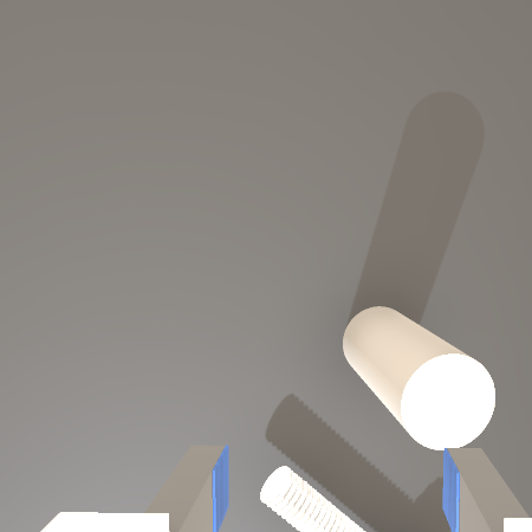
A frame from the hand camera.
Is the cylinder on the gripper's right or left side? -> right
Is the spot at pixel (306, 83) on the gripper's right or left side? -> left
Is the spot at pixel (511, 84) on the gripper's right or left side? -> right
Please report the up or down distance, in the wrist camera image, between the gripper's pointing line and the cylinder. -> up: 0.8 cm
